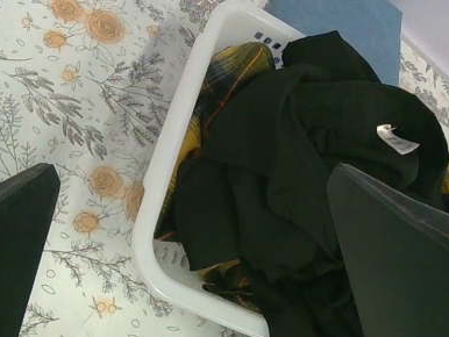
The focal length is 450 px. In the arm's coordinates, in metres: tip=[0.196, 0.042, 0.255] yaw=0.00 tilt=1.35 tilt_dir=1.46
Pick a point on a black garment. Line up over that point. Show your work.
Black garment: pixel (250, 198)
Going straight down, the gripper lands at: (52, 264)
Error right in the picture ≈ 0.100 m
Error up in the picture ≈ 0.034 m
Picture right, in the arm's axes = (cos(yaw), sin(yaw)) = (cos(0.00), sin(0.00)) = (1.000, 0.000)
Picture up, in the arm's axes = (-sin(yaw), cos(yaw)) = (0.000, 1.000)
Move = error right · picture right + error up · picture up = 0.100 · (1.000, 0.000) + 0.034 · (0.000, 1.000) = (0.100, 0.034) m
Target = tip + move = (0.196, 0.042) + (0.100, 0.034) = (0.296, 0.076) m
Distance to move = √(0.100² + 0.034²) = 0.106 m
Already lined up (within 0.02 m)? 0.106 ≥ 0.02, so no
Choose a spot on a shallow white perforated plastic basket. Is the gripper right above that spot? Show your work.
Shallow white perforated plastic basket: pixel (235, 23)
Going straight down, the gripper lands at: (52, 264)
Error right in the picture ≈ 0.112 m
Error up in the picture ≈ 0.200 m
Picture right, in the arm's axes = (cos(yaw), sin(yaw)) = (cos(0.00), sin(0.00)) = (1.000, 0.000)
Picture up, in the arm's axes = (-sin(yaw), cos(yaw)) = (0.000, 1.000)
Move = error right · picture right + error up · picture up = 0.112 · (1.000, 0.000) + 0.200 · (0.000, 1.000) = (0.112, 0.200) m
Target = tip + move = (0.196, 0.042) + (0.112, 0.200) = (0.308, 0.242) m
Distance to move = √(0.112² + 0.200²) = 0.229 m
Lined up (within 0.02 m)? 0.229 ≥ 0.02, so no
